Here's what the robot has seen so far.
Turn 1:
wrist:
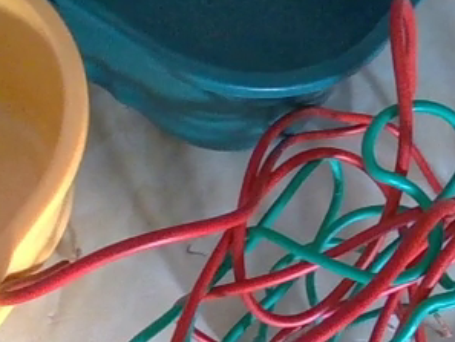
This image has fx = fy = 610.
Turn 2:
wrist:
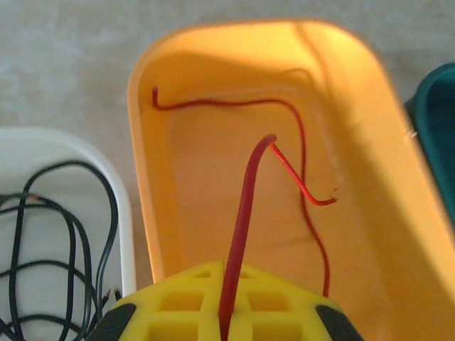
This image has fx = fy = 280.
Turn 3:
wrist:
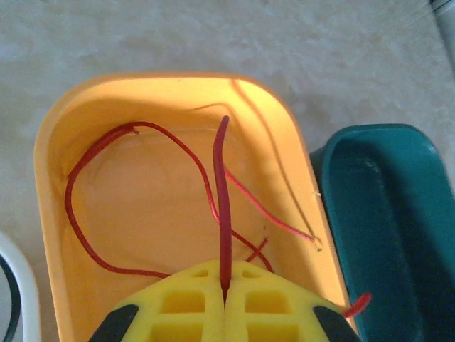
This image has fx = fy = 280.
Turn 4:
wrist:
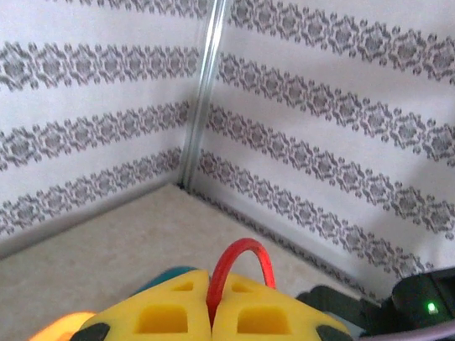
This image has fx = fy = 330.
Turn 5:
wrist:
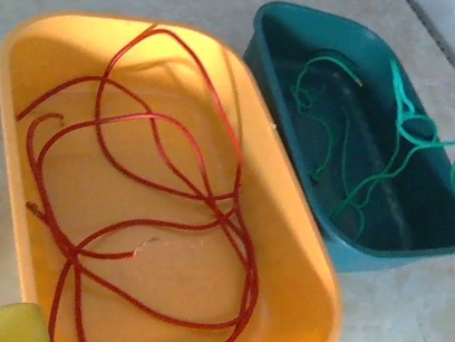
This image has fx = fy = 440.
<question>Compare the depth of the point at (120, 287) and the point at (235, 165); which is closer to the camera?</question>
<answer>The point at (120, 287).</answer>
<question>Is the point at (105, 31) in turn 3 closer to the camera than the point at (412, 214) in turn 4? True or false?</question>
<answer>True.</answer>
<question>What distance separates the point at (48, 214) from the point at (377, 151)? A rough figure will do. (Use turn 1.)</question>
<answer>14 centimeters.</answer>
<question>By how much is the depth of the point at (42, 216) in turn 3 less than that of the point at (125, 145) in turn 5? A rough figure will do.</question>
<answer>19 centimeters.</answer>
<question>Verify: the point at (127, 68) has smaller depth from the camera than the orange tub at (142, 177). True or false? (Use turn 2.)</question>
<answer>False.</answer>
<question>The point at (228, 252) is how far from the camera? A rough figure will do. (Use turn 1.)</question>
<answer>17 centimeters.</answer>
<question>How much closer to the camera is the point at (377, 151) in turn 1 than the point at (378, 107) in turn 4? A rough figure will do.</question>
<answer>43 centimeters.</answer>
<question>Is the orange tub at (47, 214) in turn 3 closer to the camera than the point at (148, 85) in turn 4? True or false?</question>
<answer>True.</answer>
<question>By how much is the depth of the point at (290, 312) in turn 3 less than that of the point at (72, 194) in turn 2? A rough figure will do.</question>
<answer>12 centimeters.</answer>
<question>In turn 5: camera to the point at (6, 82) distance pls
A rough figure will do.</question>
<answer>23 centimeters.</answer>
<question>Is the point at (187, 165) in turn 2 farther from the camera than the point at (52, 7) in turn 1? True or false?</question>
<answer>True.</answer>
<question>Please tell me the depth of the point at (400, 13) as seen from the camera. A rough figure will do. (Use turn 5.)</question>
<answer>64 centimeters.</answer>
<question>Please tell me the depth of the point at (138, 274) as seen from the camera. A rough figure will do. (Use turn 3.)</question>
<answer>19 centimeters.</answer>
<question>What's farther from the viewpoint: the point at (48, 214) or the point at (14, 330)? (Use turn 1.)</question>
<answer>The point at (14, 330).</answer>
